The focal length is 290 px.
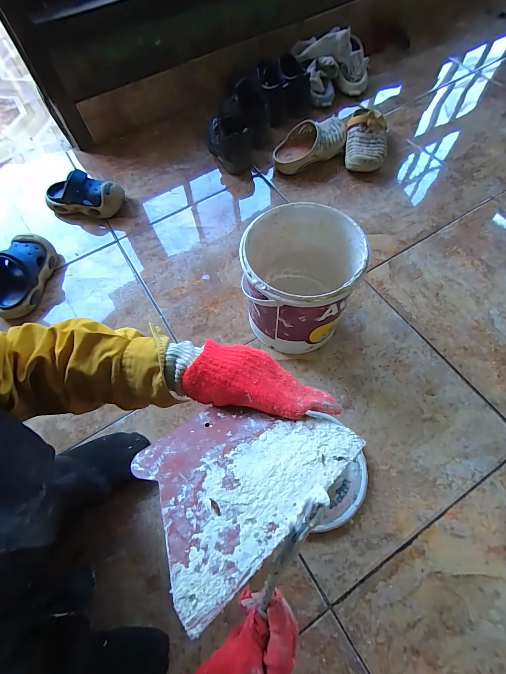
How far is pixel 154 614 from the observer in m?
0.391

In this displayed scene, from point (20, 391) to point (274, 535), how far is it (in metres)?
0.287

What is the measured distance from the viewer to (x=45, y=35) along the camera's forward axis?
0.694 metres

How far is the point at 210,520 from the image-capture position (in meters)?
0.197

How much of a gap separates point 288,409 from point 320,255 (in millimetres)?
388

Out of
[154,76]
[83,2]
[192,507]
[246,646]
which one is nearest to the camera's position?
[192,507]

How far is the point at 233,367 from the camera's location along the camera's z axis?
0.273 metres

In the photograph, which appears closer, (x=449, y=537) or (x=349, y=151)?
(x=449, y=537)

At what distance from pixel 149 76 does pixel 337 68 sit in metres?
0.541

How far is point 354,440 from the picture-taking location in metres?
0.246

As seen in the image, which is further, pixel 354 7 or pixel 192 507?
pixel 354 7

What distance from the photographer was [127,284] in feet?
2.111

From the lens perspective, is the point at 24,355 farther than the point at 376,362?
No

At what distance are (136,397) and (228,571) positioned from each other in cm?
18.8

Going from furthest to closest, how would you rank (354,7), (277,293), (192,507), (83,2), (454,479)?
(354,7) > (83,2) > (454,479) > (277,293) > (192,507)

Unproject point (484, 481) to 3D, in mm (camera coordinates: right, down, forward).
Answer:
(361, 228, 451)

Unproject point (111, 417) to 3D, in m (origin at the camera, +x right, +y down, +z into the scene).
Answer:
(-0.255, 0.148, 0.516)

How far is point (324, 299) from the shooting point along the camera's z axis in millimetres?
390

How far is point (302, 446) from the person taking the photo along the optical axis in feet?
0.793

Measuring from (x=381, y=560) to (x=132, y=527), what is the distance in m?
0.376

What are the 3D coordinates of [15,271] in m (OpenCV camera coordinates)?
(-0.524, -0.141, 0.642)

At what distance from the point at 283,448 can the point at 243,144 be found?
0.775 meters

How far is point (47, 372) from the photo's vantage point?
0.297m
